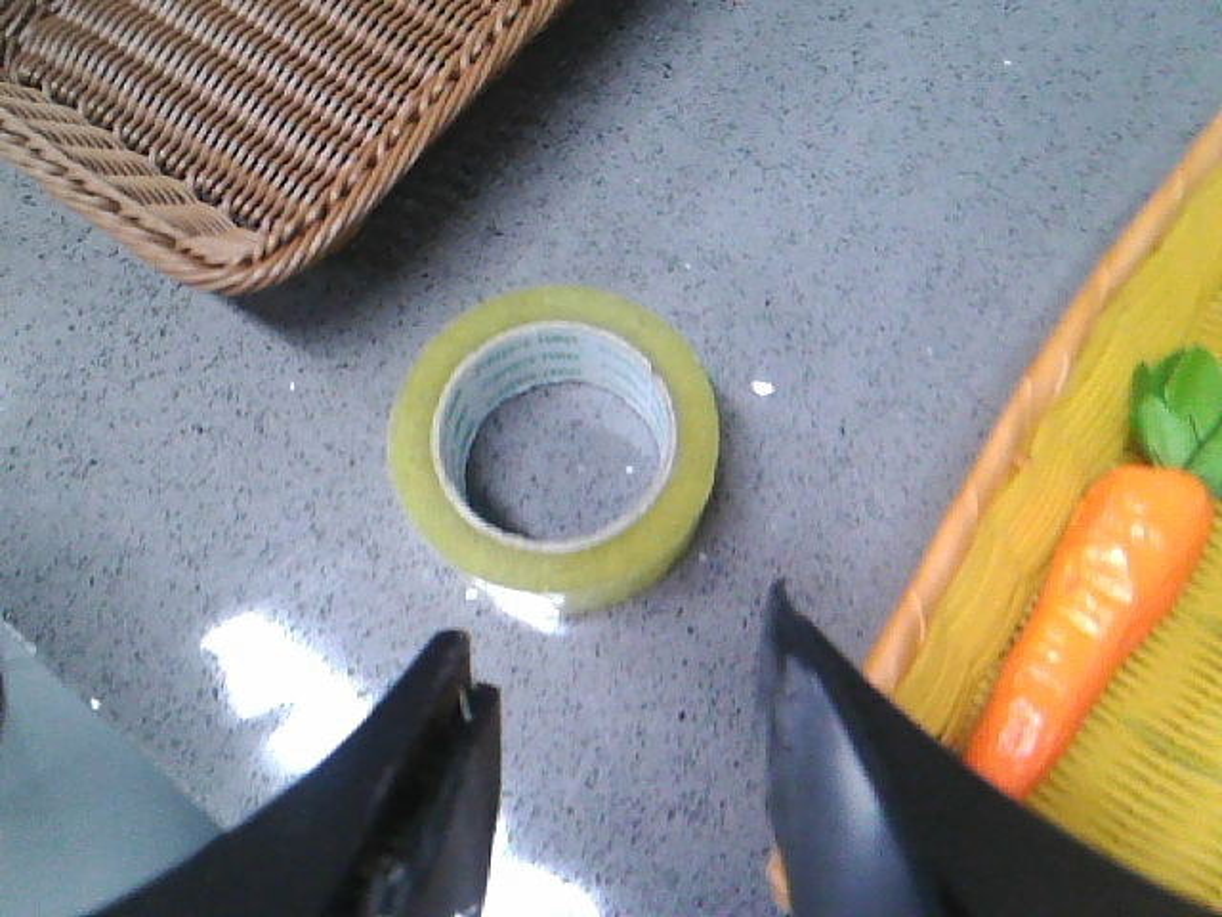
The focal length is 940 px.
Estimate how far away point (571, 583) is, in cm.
29.7
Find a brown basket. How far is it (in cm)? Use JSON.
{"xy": [226, 134], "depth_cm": 39.4}
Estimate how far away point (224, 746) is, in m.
0.33
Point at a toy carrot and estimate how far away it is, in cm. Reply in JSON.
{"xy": [1127, 554], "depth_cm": 30.2}
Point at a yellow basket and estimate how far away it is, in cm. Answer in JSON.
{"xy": [1135, 788], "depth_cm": 31.1}
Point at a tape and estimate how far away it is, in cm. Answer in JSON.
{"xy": [545, 335], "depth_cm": 33.1}
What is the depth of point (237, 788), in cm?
32.3
